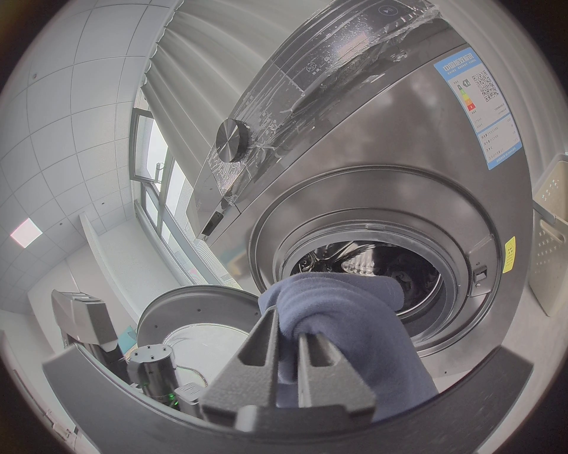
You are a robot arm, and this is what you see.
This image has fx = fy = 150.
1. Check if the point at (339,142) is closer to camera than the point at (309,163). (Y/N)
Y.
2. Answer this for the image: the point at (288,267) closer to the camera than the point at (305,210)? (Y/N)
N.
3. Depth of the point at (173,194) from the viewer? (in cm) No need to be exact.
198
